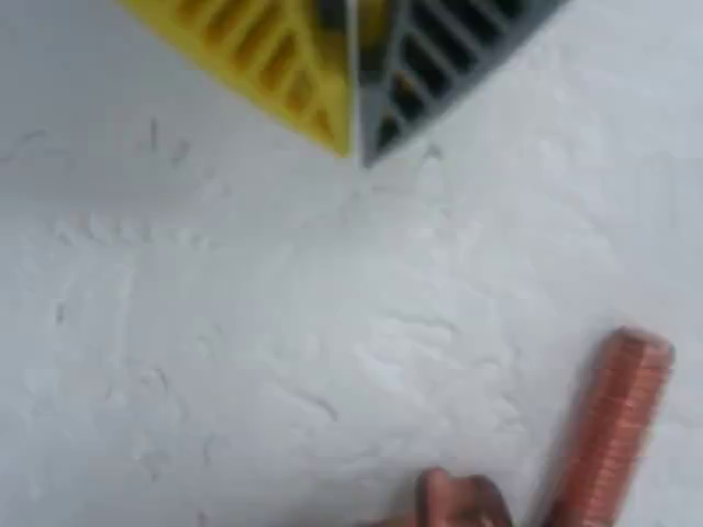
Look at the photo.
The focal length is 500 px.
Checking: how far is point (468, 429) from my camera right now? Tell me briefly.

5.6 inches, roughly.

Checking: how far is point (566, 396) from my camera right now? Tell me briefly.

5.7 inches, roughly.

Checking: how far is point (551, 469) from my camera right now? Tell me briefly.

5.6 inches, roughly.

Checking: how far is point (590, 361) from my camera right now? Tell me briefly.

5.7 inches, roughly.

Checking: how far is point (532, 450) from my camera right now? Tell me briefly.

5.6 inches, roughly.

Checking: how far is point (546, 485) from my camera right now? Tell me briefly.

5.5 inches, roughly.

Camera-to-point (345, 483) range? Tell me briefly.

Somewhere near 5.5 inches.

